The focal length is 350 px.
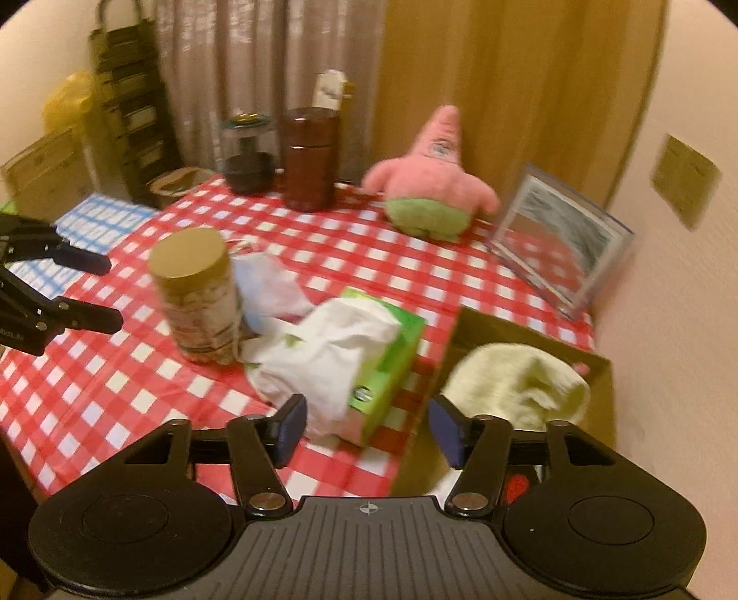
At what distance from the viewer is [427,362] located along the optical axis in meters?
0.419

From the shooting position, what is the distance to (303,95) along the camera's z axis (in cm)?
143.4

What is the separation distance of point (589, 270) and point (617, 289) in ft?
0.221

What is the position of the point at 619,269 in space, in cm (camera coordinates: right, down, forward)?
(41.5, -8.0, 45.7)

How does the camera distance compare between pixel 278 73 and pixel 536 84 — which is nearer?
pixel 536 84

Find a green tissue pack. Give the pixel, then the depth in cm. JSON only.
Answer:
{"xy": [392, 364], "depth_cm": 31.3}

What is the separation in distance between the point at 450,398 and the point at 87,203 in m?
1.827

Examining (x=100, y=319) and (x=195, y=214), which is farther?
(x=195, y=214)

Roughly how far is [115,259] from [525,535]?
0.691 m

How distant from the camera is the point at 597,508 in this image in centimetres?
4.9

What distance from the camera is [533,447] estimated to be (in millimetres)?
80

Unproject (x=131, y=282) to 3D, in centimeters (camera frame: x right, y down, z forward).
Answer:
(-39.3, -5.9, 47.3)

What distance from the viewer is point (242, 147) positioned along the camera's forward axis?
2.080ft

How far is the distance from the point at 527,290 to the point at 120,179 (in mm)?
2338

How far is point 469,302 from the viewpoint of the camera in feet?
1.659

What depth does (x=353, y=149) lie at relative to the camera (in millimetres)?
1519

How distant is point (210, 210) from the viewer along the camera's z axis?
2.084ft

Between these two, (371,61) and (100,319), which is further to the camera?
(371,61)
